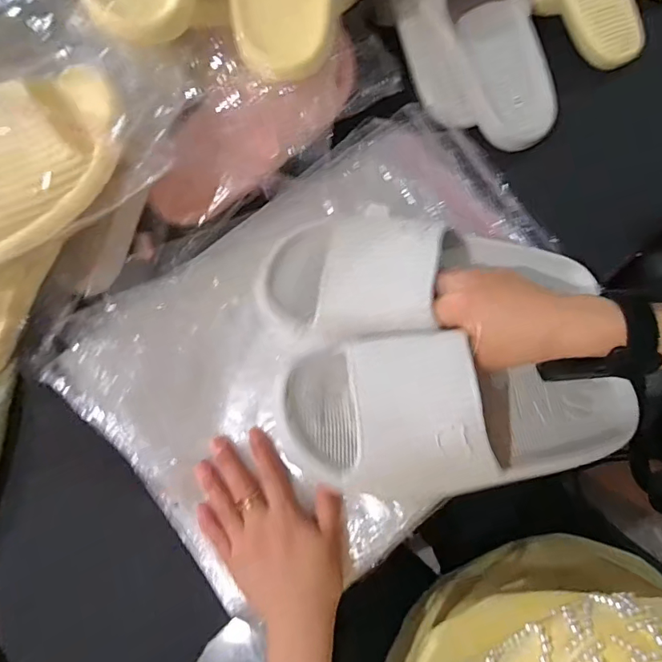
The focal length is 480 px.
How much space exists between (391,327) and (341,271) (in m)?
0.059

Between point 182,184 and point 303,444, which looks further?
point 182,184

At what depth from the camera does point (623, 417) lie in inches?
14.62

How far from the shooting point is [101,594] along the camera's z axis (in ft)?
1.830

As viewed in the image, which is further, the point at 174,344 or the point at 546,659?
the point at 174,344

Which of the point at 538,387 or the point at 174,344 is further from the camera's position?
the point at 174,344

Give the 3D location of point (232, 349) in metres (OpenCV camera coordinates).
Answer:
(-0.087, 0.016, 0.449)

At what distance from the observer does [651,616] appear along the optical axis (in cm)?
23.3

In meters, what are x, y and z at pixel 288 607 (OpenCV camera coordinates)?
(-0.029, 0.204, 0.371)

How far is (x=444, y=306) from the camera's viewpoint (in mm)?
334

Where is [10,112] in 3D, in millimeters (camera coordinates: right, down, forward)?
(-203, -141, 331)

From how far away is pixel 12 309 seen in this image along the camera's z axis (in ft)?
1.529

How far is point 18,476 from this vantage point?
0.486 metres

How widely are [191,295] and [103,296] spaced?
0.228 ft

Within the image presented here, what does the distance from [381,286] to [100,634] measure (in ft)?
1.588

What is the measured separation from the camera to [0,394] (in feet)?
1.543

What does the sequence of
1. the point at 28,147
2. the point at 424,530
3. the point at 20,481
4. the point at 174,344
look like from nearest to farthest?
the point at 28,147, the point at 174,344, the point at 20,481, the point at 424,530

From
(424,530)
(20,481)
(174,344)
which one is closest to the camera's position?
(174,344)

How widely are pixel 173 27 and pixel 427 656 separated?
1.702ft

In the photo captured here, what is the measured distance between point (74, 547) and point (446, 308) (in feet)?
1.531

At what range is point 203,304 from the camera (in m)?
0.447

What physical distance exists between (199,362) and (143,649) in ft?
1.216

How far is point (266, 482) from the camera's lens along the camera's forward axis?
0.410 meters
